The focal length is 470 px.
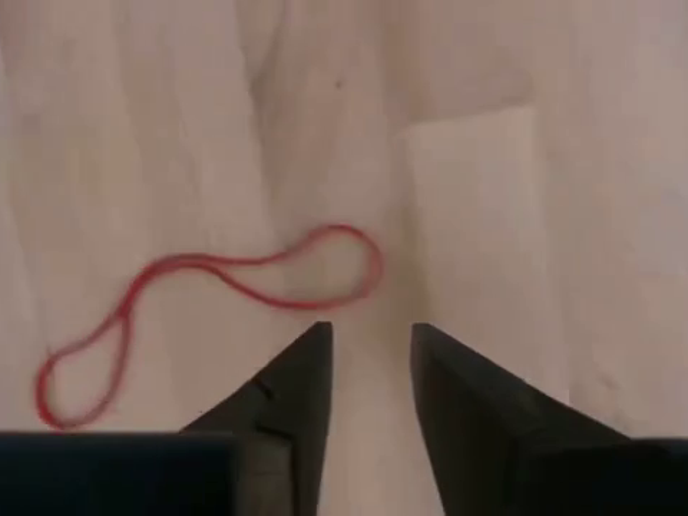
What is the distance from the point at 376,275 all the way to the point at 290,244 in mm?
32

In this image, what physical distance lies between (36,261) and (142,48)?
0.297ft

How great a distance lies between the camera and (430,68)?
0.157 meters

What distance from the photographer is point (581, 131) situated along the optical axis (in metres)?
0.153

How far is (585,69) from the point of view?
5.97 inches

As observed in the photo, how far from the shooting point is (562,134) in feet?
0.503

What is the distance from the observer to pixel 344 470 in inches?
6.54

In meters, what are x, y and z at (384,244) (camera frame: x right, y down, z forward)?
(0.014, -0.005, 0.161)

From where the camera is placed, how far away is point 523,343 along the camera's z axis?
158 mm

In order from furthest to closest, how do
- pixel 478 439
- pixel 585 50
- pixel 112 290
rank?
pixel 112 290, pixel 585 50, pixel 478 439

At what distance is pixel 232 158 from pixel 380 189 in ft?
0.177

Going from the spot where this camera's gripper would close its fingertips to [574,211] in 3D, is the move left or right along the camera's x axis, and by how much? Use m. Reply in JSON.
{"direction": "right", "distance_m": 0.068}

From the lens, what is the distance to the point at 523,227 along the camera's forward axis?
156mm

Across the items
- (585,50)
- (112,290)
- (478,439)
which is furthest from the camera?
(112,290)

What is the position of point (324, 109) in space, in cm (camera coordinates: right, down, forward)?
(-0.7, -5.2, 16.1)

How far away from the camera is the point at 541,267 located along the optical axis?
15.6 centimetres

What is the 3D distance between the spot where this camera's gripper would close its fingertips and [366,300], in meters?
0.054

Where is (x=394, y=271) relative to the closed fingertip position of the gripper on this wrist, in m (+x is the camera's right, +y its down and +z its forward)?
(0.009, -0.014, 0.052)

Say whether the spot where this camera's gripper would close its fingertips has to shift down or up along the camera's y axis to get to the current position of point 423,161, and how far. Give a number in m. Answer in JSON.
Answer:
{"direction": "up", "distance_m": 0.052}

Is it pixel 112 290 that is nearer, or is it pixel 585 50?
pixel 585 50

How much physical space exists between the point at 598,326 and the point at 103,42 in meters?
0.201

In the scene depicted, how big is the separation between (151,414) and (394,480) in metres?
0.094

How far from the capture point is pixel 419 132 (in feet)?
0.519

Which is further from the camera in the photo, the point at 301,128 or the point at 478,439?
the point at 301,128

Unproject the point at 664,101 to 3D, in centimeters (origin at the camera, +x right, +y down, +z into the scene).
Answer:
(10.3, -5.0, 15.0)

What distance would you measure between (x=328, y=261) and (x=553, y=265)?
76 mm

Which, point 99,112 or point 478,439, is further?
point 99,112
